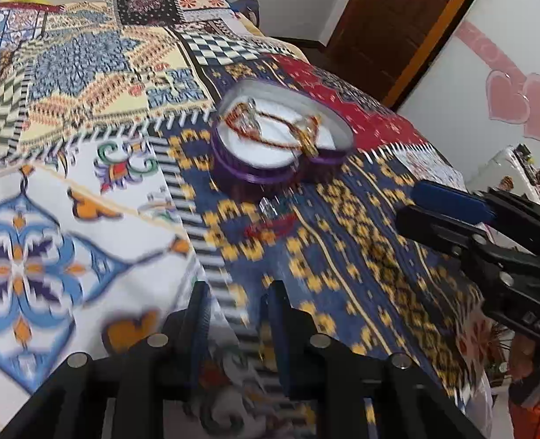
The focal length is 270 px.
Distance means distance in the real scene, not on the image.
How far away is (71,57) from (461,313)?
41.7cm

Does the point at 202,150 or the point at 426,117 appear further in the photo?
the point at 426,117

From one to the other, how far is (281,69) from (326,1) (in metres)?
1.954

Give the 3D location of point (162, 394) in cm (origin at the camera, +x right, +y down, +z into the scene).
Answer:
(-2.8, 4.9, 5.9)

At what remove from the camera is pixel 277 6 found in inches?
54.24

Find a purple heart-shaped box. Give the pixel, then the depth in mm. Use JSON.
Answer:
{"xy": [262, 167], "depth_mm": 145}

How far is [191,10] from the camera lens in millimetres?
469

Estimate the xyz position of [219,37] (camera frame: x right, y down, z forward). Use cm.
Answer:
(-5.7, -22.9, 28.1)

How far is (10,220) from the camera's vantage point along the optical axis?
0.091 m

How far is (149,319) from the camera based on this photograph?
0.101 meters

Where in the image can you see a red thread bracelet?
(268,226)

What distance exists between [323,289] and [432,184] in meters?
0.097

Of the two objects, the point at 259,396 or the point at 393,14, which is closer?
the point at 259,396

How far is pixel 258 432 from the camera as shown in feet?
0.273

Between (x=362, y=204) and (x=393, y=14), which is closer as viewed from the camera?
(x=362, y=204)

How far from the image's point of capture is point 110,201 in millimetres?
141

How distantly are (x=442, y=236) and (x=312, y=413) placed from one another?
108 millimetres

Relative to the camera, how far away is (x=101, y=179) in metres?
0.146

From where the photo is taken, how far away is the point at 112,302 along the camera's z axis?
99 millimetres
